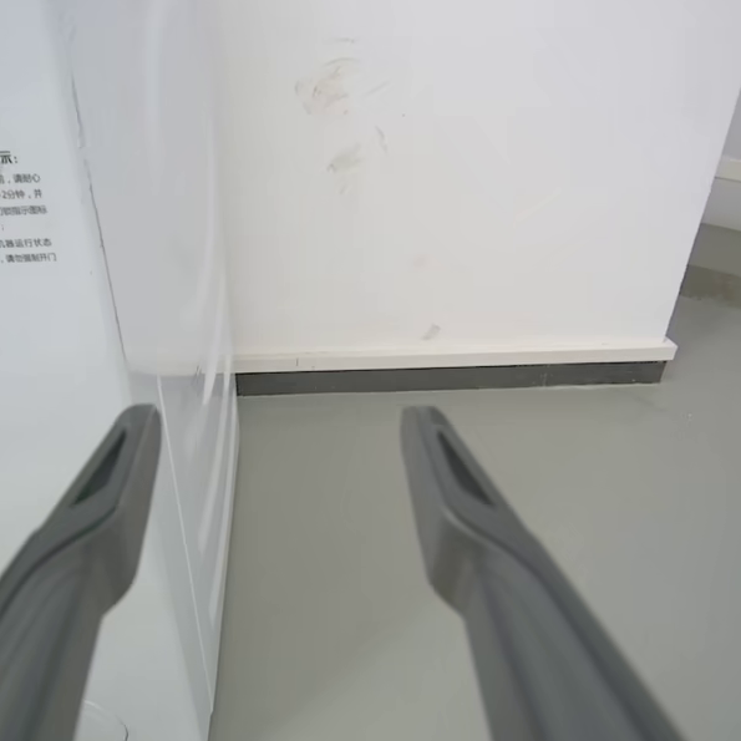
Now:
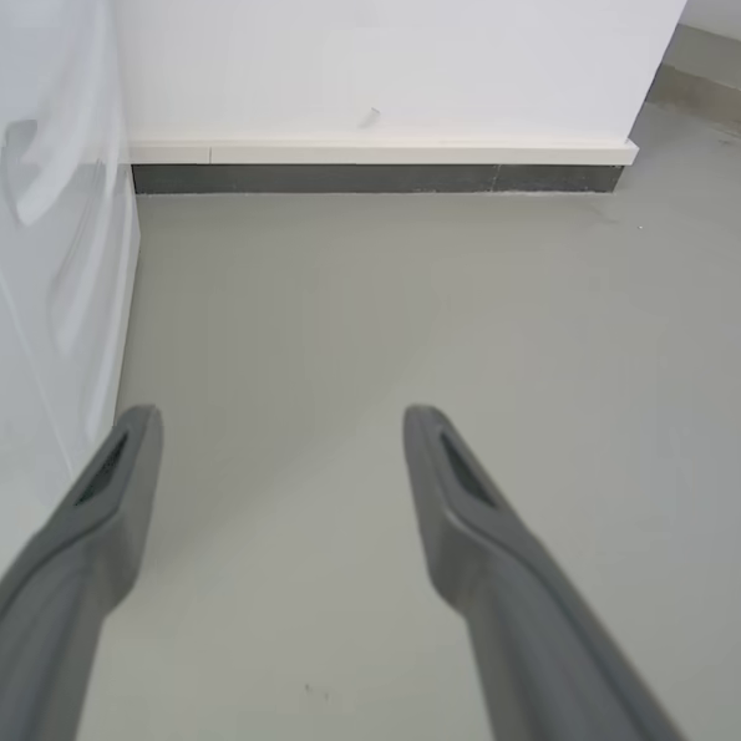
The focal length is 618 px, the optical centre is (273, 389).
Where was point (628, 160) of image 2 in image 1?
[669, 355]
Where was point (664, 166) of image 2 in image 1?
[707, 356]
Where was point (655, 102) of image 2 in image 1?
[692, 296]
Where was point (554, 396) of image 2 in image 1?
[621, 577]
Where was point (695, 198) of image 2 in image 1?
[740, 385]
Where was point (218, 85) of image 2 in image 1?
[305, 311]
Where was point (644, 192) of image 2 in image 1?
[690, 380]
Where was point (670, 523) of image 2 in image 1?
out of view
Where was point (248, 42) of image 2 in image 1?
[329, 280]
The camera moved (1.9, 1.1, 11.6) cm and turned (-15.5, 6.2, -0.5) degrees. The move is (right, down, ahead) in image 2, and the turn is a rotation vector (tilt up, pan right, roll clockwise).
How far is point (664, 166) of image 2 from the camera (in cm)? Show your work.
Match in image 1: (707, 356)
Lens distortion: small
Corrected for the turn = (707, 356) rotated by (15.5, -6.2, 0.5) degrees = (633, 193)
Parallax in x = 633 − 664 = -31 px
Pixels from centre = 633 − 273 = 360 px
Depth = (focal length × move right − pixels from centre × move ahead) ÷ parallax = (618 × 1.9 − 360 × 11.6) ÷ (-31) = (1174.2 − 4176) ÷ (-31) = -3001.8 ÷ (-31) = 96.8 cm
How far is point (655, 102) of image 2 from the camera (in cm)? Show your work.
Match in image 1: (692, 296)
Lens distortion: too large to triangulate
Depth ≈ 110.1 cm
